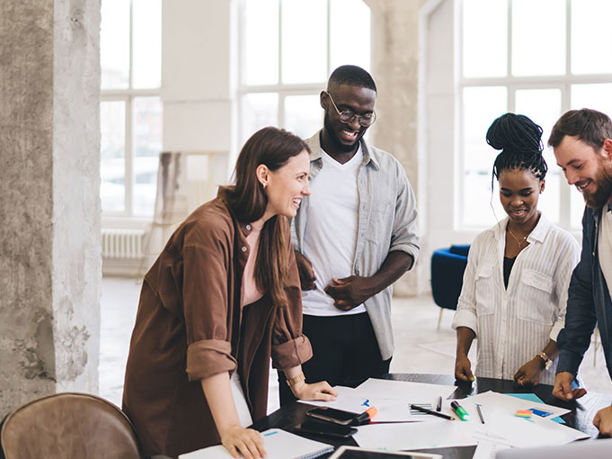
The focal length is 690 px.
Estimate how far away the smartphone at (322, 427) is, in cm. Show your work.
Edges: (295, 426), (355, 433)
Actual size across the view ~ 15.6 cm
Apparent size = sqrt((355 - 295)**2 + (433 - 426)**2) = 60 px
Depth = focal length * actual size / apparent size = 690 * 15.6 / 60 = 179.4 cm
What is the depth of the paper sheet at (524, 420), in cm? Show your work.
Edges: (462, 415), (588, 437)
Actual size across the view ~ 33.2 cm
Apparent size = sqrt((588 - 462)**2 + (437 - 415)**2) = 128 px
Depth = focal length * actual size / apparent size = 690 * 33.2 / 128 = 179.0 cm
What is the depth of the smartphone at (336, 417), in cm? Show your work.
Edges: (308, 410), (357, 420)
Actual size across the view ~ 13.7 cm
Apparent size = sqrt((357 - 308)**2 + (420 - 410)**2) = 50 px
Depth = focal length * actual size / apparent size = 690 * 13.7 / 50 = 189.1 cm
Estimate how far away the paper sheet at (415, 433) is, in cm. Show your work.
Edges: (354, 439), (469, 432)
Actual size across the view ~ 29.1 cm
Apparent size = sqrt((469 - 354)**2 + (439 - 432)**2) = 115 px
Depth = focal length * actual size / apparent size = 690 * 29.1 / 115 = 174.6 cm
